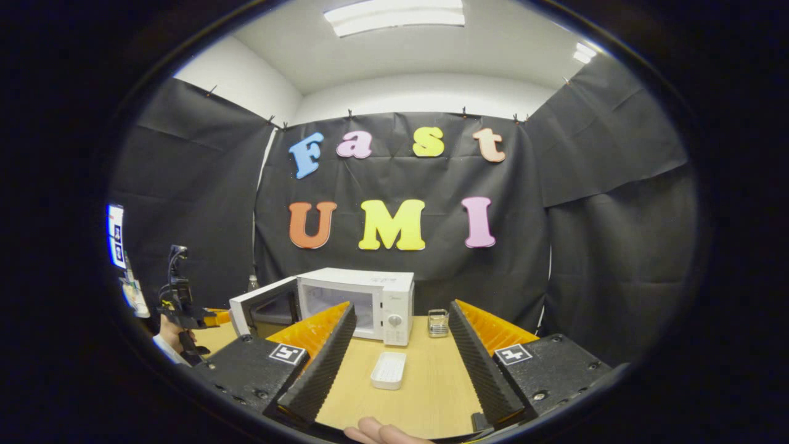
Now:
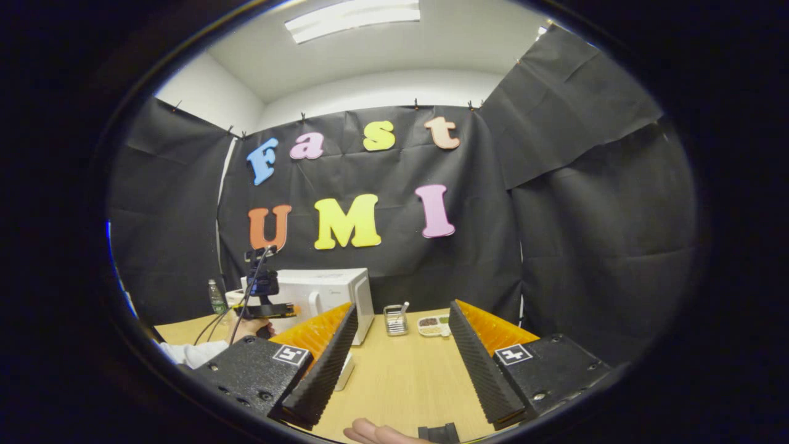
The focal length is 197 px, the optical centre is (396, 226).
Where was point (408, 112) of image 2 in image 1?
[457, 120]
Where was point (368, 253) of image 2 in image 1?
[411, 257]
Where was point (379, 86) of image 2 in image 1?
[423, 88]
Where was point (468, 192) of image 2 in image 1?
[510, 206]
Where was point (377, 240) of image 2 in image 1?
[421, 245]
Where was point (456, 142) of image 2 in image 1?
[502, 155]
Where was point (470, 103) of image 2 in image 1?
[515, 116]
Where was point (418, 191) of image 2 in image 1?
[464, 202]
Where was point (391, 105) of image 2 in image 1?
[440, 111]
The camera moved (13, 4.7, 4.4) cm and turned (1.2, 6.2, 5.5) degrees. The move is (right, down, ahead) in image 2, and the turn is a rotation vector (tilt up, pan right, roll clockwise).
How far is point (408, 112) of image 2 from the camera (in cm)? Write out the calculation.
In image 1: (457, 120)
Lens distortion: too large to triangulate
Depth ~ 114.4 cm
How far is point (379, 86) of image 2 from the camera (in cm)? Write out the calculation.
In image 1: (423, 88)
Lens distortion: too large to triangulate
Depth ~ 152.5 cm
